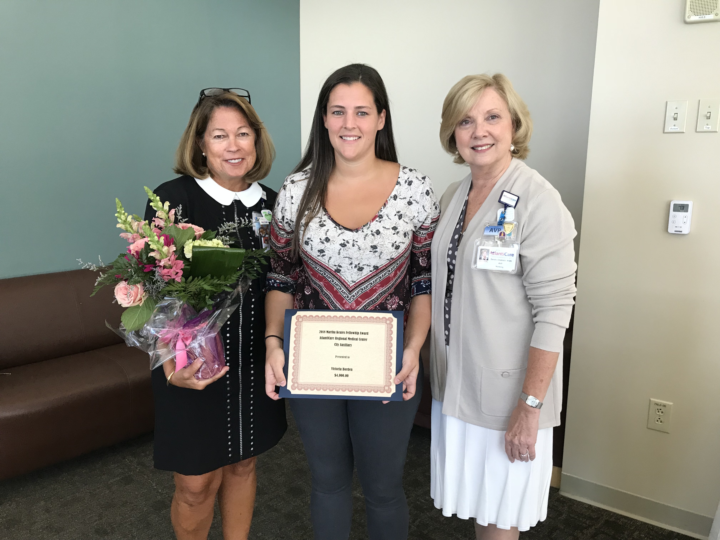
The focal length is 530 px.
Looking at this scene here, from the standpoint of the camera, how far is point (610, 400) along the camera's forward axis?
7.79 feet

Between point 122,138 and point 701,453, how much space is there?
138 inches

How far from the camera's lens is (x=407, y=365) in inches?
58.1

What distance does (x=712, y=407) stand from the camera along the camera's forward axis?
7.04 ft

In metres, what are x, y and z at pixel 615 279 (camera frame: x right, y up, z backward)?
(1.10, -0.04, -2.28)

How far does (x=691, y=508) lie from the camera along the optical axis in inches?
89.3

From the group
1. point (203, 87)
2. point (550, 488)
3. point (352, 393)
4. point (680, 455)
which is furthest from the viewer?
point (203, 87)

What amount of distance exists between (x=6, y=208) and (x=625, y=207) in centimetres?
319

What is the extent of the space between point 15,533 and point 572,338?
102 inches

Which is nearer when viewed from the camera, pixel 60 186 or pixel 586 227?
pixel 586 227

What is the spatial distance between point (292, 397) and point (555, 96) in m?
2.50

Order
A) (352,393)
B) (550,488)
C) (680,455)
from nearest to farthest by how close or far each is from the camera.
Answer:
(352,393) < (680,455) < (550,488)

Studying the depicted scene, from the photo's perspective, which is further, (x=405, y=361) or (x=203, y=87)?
(x=203, y=87)

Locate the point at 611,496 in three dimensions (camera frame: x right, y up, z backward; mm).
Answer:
(1162, -1045, -2447)

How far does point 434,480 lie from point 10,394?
2.11 meters

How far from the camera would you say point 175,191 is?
1701 millimetres

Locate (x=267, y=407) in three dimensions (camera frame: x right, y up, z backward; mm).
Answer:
(-326, -485, -1872)

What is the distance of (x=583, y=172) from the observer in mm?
3043

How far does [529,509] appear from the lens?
5.16 ft

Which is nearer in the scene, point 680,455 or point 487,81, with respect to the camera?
point 487,81

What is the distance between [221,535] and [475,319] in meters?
1.53

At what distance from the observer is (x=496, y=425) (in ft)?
5.10

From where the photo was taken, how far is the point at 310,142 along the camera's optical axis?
66.3 inches
